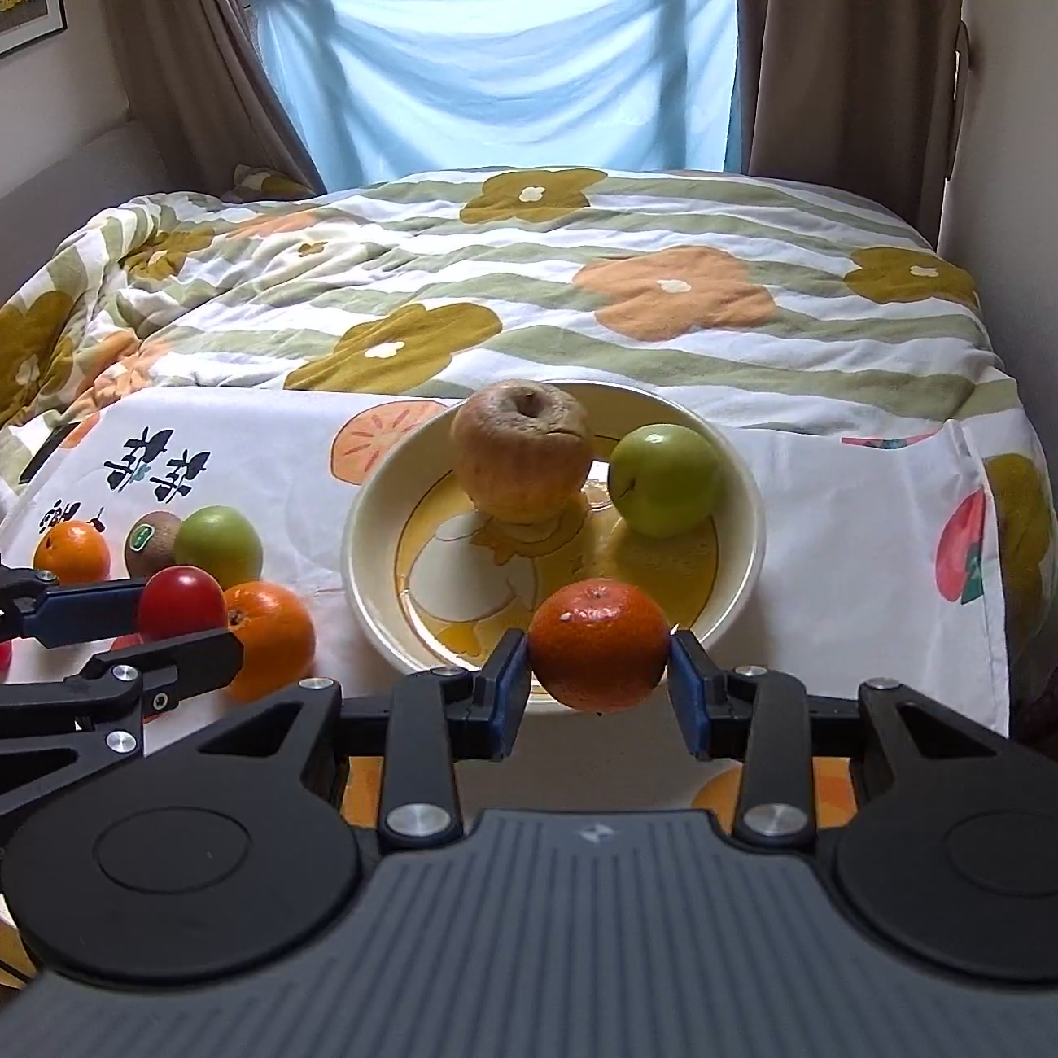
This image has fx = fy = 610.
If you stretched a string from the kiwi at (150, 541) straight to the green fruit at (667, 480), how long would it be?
290mm
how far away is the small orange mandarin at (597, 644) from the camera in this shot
131mm
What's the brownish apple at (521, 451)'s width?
66mm
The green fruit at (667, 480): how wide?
56mm
